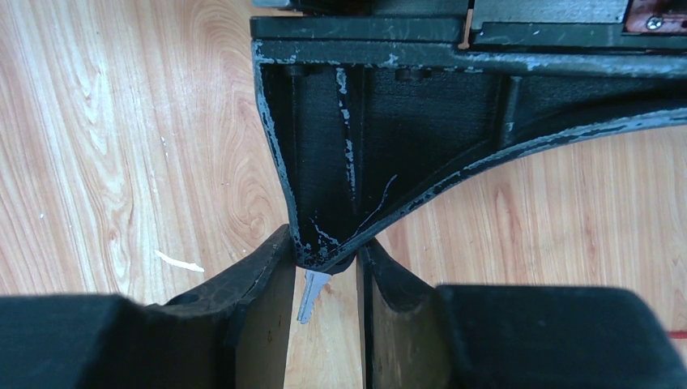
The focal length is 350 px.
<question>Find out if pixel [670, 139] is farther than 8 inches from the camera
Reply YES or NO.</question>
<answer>YES</answer>
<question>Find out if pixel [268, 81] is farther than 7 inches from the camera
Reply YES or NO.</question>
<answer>NO</answer>
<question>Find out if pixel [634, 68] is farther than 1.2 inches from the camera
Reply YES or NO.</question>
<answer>YES</answer>
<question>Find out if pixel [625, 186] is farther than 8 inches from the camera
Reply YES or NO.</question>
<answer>YES</answer>
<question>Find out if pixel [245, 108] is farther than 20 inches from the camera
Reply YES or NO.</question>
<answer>NO</answer>
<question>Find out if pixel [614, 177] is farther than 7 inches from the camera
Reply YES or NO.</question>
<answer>YES</answer>
